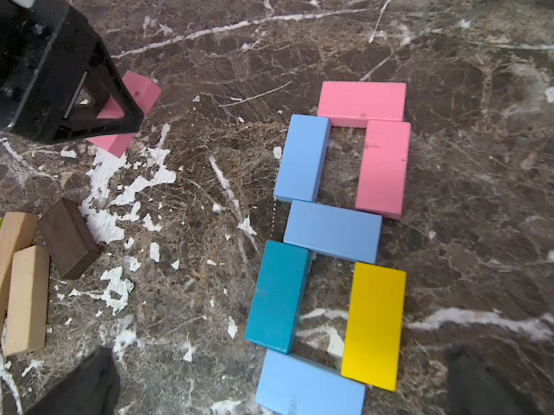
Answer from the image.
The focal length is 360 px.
| the yellow block at pixel (373,326) width estimate (centimetres) | 3.0 |
| the bottom light blue block at pixel (302,390) distance from lens (centimetres) | 20.5 |
| object length the dark brown block at pixel (74,247) (centimetres) | 6.2 |
| the dark brown block at pixel (74,247) grasp width (centimetres) | 3.3 |
| the dark brown block at pixel (74,247) distance from lens (centimetres) | 28.4 |
